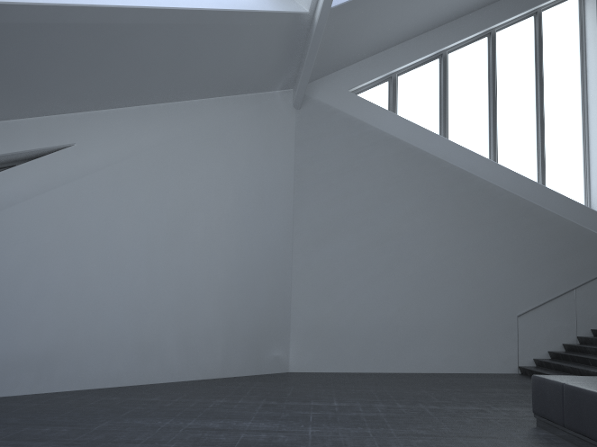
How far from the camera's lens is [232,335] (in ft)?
49.3

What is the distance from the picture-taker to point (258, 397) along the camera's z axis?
11.5 meters

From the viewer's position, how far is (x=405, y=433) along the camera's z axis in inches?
329

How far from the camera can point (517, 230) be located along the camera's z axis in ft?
59.9

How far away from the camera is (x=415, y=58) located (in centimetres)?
1803

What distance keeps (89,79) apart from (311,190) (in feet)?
20.8

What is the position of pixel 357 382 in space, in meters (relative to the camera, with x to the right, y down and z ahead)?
(1.05, 2.85, 14.41)

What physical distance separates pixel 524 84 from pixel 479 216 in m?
3.79

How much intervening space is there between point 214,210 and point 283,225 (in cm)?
226

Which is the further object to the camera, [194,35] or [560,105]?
[560,105]

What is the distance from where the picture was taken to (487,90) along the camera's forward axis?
62.7 ft

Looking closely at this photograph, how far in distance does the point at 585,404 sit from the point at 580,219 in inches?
474

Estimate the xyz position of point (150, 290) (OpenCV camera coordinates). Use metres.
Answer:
(-2.43, 1.09, 13.22)

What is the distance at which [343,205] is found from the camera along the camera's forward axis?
56.5 ft

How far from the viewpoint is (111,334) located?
12.5m

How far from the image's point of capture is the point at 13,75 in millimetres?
10735

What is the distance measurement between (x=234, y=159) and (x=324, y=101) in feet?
10.2

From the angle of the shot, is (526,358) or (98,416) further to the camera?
(526,358)

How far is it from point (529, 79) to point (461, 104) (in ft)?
6.53

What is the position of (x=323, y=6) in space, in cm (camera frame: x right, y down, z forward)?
(48, -411, 1495)

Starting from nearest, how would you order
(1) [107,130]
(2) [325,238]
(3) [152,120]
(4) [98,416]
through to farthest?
1. (4) [98,416]
2. (1) [107,130]
3. (3) [152,120]
4. (2) [325,238]

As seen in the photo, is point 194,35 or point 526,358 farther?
point 526,358

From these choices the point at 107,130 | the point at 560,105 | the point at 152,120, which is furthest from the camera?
the point at 560,105
